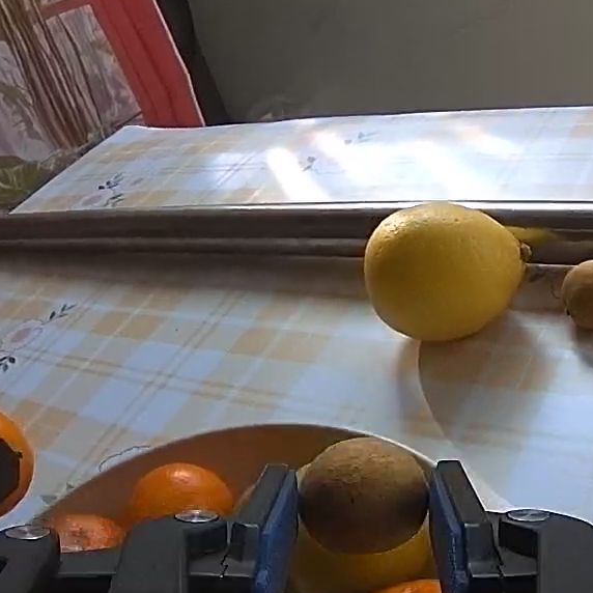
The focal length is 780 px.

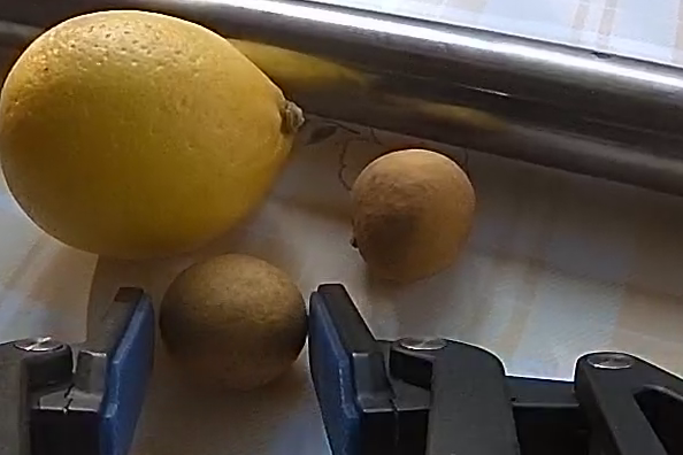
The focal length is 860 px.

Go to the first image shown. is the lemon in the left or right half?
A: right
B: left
A
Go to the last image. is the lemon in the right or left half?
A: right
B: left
B
